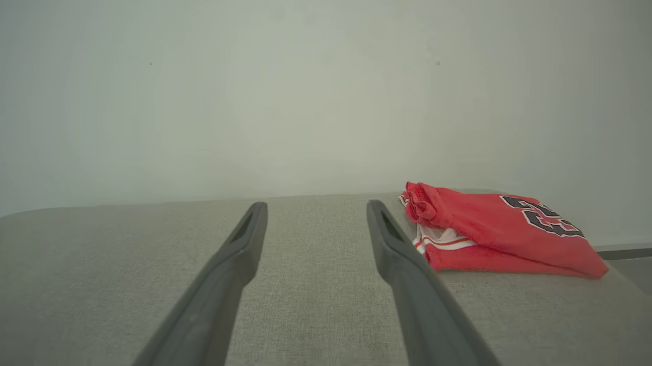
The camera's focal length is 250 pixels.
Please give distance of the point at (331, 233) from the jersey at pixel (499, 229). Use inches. 7.7 inches
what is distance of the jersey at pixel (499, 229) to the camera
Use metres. 0.278 metres
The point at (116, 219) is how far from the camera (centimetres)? 40.6 centimetres
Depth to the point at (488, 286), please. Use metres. 0.246 metres
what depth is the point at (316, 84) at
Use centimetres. 49.3 centimetres
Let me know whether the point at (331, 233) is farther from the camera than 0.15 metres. Yes
